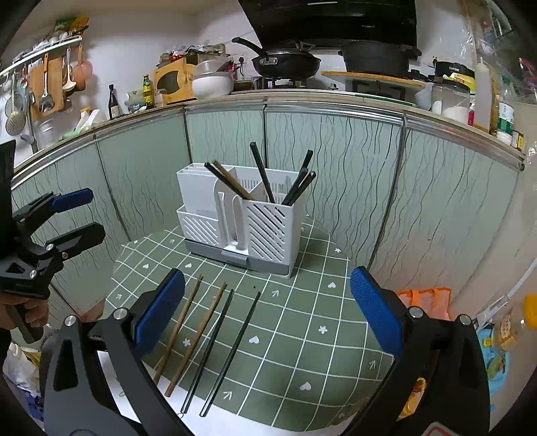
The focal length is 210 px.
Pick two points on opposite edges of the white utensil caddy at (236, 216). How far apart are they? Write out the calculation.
Physical span ≈ 18.5 cm
Endpoints: (230, 262), (244, 166)
Span in the image = √((244 − 230)² + (262 − 166)²) = 97 px
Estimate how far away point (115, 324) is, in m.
0.058
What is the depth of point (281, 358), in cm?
25.0
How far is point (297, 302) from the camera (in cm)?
33.6
